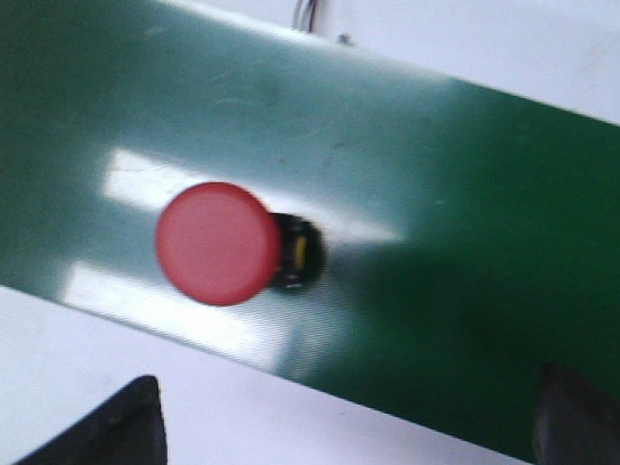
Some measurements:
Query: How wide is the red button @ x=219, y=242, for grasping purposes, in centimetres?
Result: around 3.3 cm
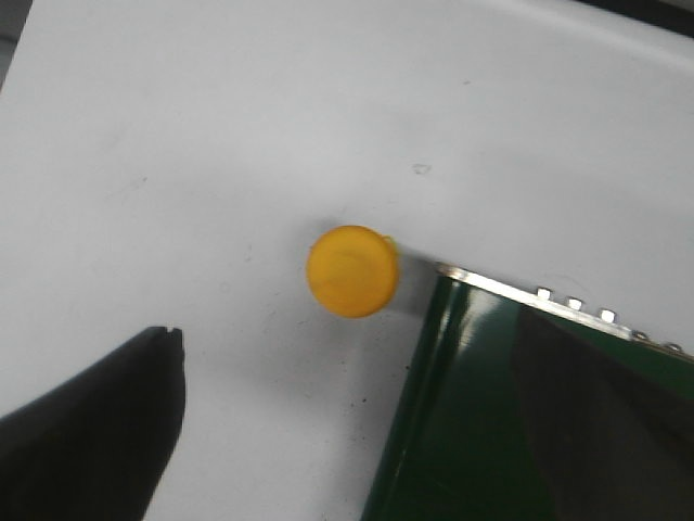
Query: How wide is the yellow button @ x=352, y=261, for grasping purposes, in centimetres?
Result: around 3.8 cm
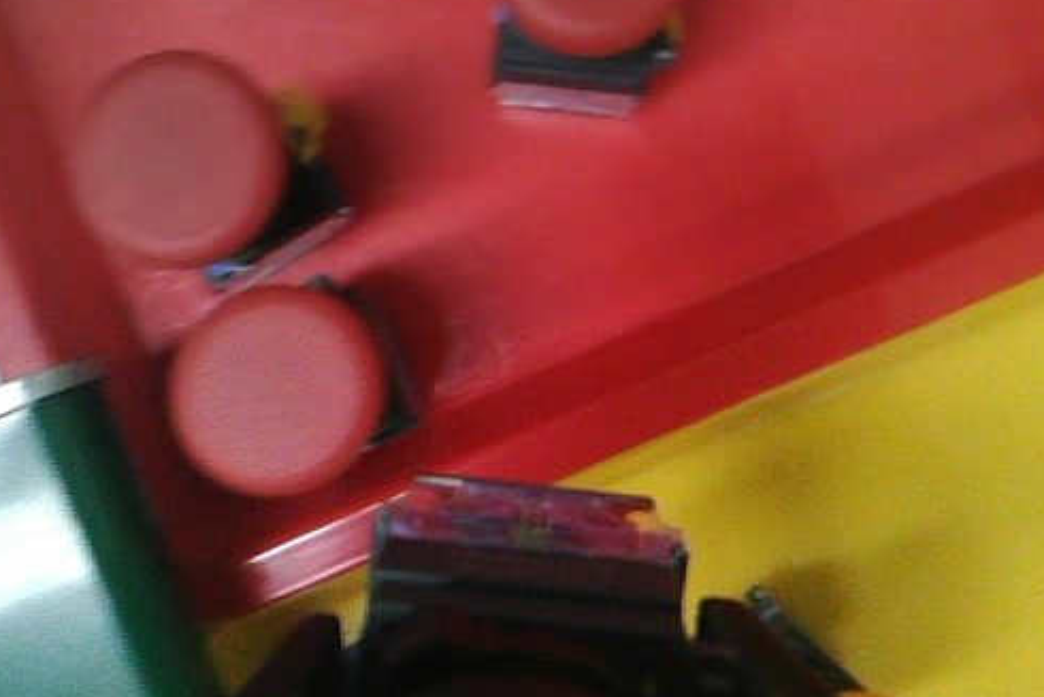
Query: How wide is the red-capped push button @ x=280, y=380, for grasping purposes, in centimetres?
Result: around 4.1 cm
